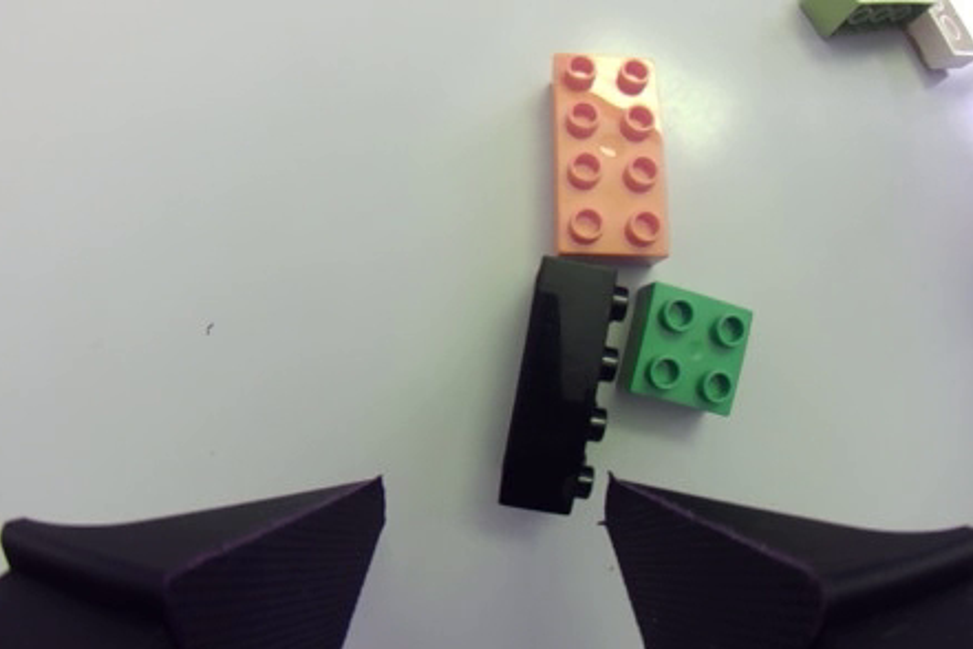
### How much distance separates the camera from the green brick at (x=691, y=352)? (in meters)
around 0.130 meters

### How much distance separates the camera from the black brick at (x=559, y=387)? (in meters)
around 0.123 meters

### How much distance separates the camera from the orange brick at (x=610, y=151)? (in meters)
around 0.129 meters

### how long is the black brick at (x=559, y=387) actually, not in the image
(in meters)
around 0.063 meters

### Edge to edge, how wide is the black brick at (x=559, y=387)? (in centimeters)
around 1.9 centimeters

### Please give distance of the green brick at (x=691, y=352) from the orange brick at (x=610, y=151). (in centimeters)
around 6.0 centimeters

